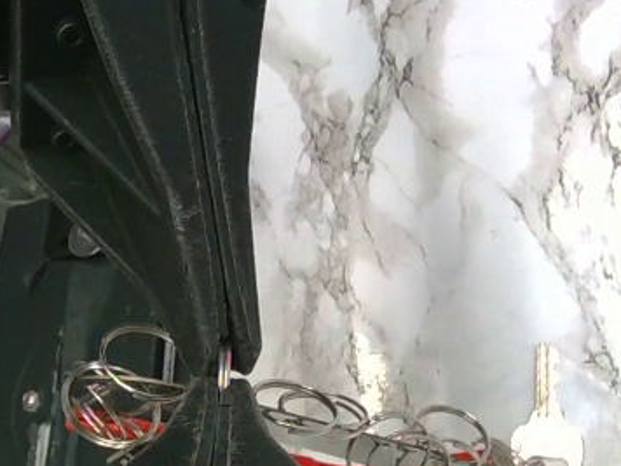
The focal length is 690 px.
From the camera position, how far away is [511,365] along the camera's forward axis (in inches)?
11.05

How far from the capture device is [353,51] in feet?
1.285

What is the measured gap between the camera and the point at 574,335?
0.278m

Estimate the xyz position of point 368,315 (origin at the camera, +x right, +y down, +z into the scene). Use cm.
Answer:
(2.6, 3.8, 31.4)

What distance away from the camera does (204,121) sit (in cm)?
13.9

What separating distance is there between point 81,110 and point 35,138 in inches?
0.82

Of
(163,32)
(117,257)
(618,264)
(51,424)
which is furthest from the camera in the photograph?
(51,424)

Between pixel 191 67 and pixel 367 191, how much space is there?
0.704 feet

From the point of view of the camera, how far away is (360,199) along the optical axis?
0.345 m

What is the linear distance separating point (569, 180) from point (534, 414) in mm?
104

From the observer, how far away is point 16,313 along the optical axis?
392 millimetres

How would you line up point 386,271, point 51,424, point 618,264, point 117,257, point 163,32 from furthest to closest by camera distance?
point 51,424 → point 386,271 → point 618,264 → point 117,257 → point 163,32

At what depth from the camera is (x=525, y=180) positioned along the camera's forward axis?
31.7cm

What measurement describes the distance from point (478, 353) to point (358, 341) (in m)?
0.053

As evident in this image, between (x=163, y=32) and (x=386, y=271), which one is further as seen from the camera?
(x=386, y=271)

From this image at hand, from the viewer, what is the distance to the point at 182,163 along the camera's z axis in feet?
0.445

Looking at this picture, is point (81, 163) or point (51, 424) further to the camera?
point (51, 424)

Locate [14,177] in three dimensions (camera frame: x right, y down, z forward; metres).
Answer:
(-0.199, -0.038, 0.451)

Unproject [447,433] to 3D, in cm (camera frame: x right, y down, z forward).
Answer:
(5.5, 8.2, 27.7)

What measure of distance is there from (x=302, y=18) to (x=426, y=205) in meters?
0.156

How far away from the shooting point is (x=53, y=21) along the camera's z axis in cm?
14.8

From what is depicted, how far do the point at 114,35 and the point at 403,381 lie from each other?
20.9 centimetres

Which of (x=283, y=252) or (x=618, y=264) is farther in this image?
(x=283, y=252)
